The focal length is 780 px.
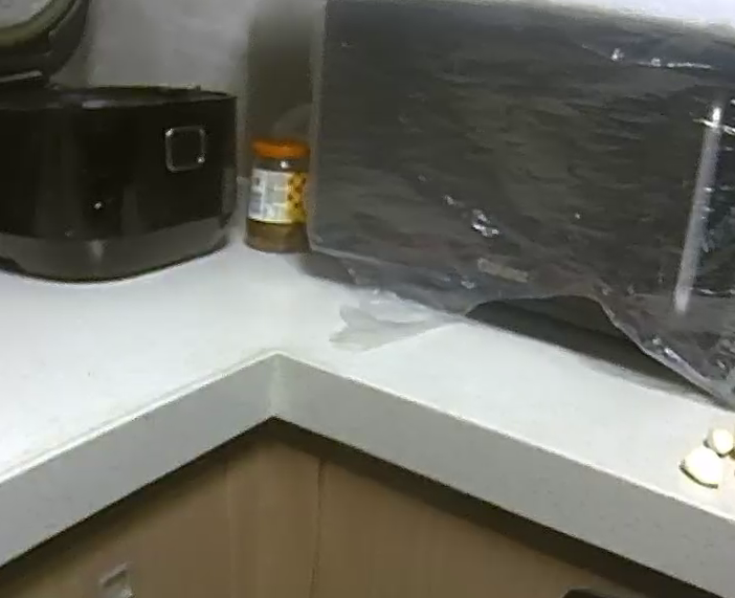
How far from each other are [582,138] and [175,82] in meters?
0.566

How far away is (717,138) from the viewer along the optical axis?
20.16 inches

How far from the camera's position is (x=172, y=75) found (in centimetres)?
94.5

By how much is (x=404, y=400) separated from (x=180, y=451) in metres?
0.156

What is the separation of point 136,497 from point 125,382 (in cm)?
7.9

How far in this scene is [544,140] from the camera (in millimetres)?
586

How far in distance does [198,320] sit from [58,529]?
231 mm

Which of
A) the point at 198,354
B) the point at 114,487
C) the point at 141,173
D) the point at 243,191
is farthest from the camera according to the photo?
the point at 243,191

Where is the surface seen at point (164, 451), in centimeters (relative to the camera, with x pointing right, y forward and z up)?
(-13.3, 49.3, -9.9)

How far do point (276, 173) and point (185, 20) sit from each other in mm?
277

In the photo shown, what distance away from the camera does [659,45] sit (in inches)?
20.17

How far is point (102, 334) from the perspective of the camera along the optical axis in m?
0.582

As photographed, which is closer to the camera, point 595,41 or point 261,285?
point 595,41

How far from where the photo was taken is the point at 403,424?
0.531 metres

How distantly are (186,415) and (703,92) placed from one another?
0.424m

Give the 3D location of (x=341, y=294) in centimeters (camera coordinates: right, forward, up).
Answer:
(-2.3, 70.2, 0.4)

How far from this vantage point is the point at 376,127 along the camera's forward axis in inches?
26.22

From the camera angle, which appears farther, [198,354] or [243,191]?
[243,191]

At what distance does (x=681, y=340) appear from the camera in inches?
22.34

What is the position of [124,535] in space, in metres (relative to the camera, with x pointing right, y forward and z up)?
(-0.165, 0.494, -0.158)

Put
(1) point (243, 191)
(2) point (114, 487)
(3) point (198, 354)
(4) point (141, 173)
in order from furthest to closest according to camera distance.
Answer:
1. (1) point (243, 191)
2. (4) point (141, 173)
3. (3) point (198, 354)
4. (2) point (114, 487)

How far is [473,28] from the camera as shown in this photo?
593 mm

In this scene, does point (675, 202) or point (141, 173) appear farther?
point (141, 173)
